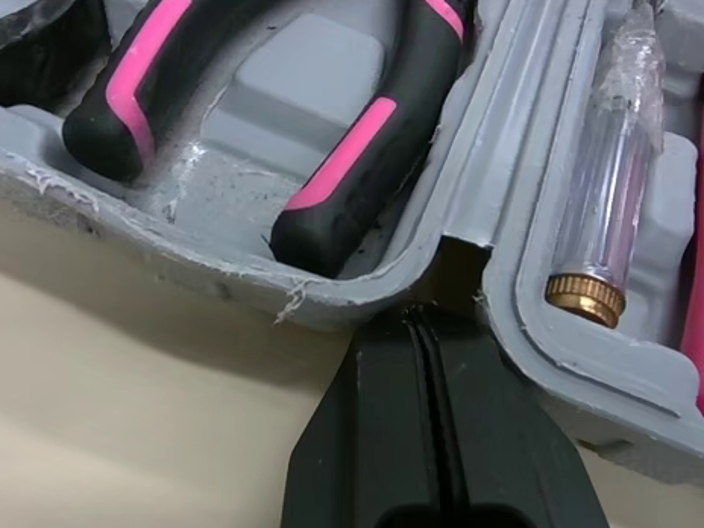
Prompt: Depth estimate for the spot at pixel x=619, y=243, please. Give it in metres. Reply in plain English.
Response: From the lens, the spot at pixel x=619, y=243 is about 0.094 metres away.

Prompt: How far apart, point to point, are the spot at pixel x=613, y=81 and the spot at pixel x=377, y=295, in metres? Reply in plain English.
Response: The spot at pixel x=613, y=81 and the spot at pixel x=377, y=295 are 0.068 metres apart.

Prompt: What's the range from the camera to the spot at pixel x=304, y=361, in metres? Reply in plain English.
Response: From the viewpoint of this photo, the spot at pixel x=304, y=361 is 0.094 metres away.

Prompt: Please tell me whether the spot at pixel x=377, y=295 or the spot at pixel x=246, y=5 is farther from the camera. Reply in plain English.
Response: In this photo, of the spot at pixel x=377, y=295 and the spot at pixel x=246, y=5, the more distant one is the spot at pixel x=246, y=5.

